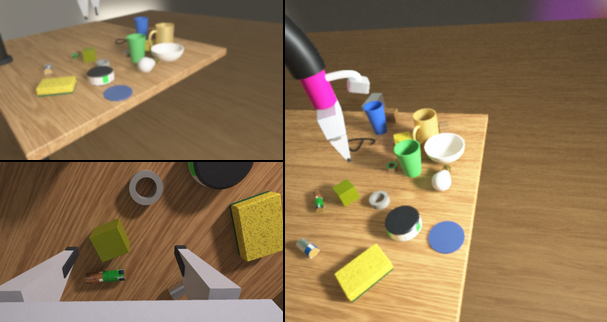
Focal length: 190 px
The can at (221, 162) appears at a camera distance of 25.9 cm.
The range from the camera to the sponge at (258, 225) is 30.7 cm.
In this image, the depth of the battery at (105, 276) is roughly 34.2 cm.
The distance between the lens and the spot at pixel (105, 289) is 37.6 cm.
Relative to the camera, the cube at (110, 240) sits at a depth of 28.6 cm.
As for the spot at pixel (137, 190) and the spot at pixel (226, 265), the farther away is the spot at pixel (226, 265).
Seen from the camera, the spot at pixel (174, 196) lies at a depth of 31.0 cm.
